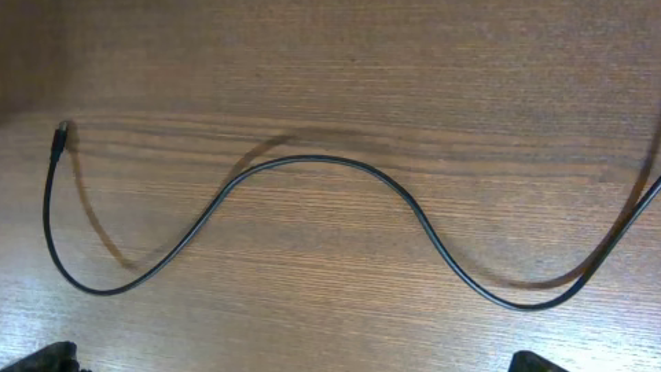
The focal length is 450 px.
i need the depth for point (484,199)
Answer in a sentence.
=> It's roughly 0.302 m from the lens.
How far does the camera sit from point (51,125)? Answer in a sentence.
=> Its depth is about 0.344 m.
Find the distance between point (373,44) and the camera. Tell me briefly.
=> Around 0.306 m.
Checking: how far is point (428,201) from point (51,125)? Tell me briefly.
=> About 0.298 m, straight-line.
